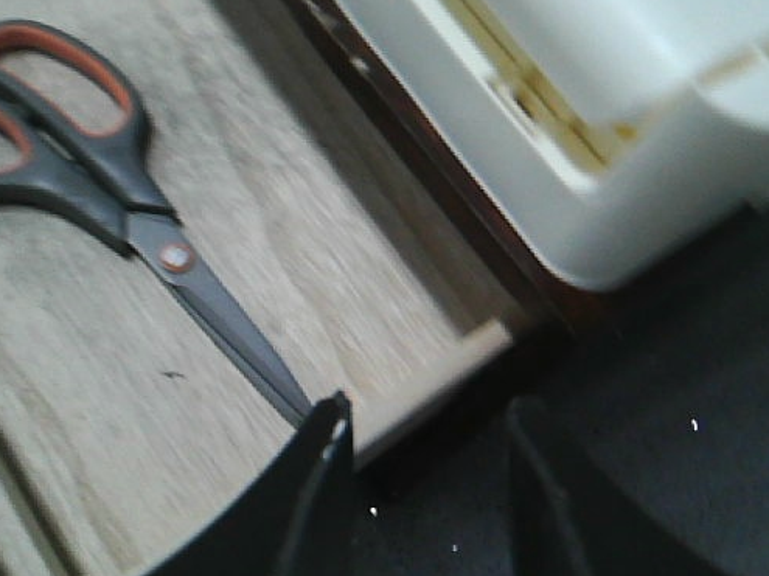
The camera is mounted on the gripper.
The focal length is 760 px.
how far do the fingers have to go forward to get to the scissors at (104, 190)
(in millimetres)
The remaining forward travel before the fingers are even with the scissors at (104, 190) is 160 millimetres.
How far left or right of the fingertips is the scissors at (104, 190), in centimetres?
Lining my fingers up with the scissors at (104, 190) takes a sideways move of 11.7 centimetres to the left.
